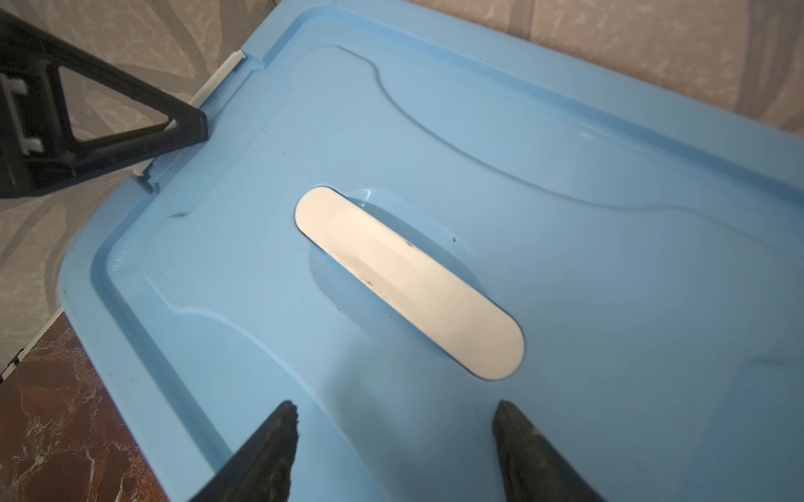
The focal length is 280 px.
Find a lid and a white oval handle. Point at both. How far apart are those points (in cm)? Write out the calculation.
Lid: at (601, 201), depth ≈ 10.9 cm
White oval handle: at (442, 306), depth ≈ 10.5 cm
Gap in the image plane ≈ 7.2 cm
Depth gap = 10.9 − 10.5 = 0.4 cm
Total distance = √(gap in the image plane² + depth gap²) = √(7.2² + 0.4²) = 7.2 cm
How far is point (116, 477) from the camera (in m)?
0.309
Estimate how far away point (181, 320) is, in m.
0.135
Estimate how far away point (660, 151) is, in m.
0.107
